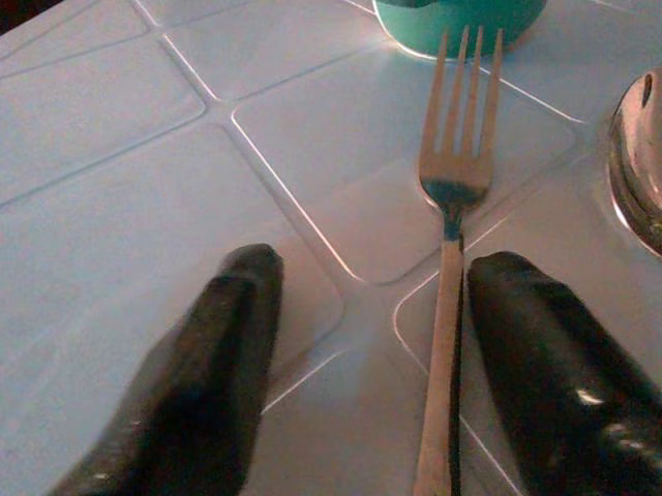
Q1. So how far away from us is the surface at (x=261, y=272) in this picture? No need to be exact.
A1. 0.09 m

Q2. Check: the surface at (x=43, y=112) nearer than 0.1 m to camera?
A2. no

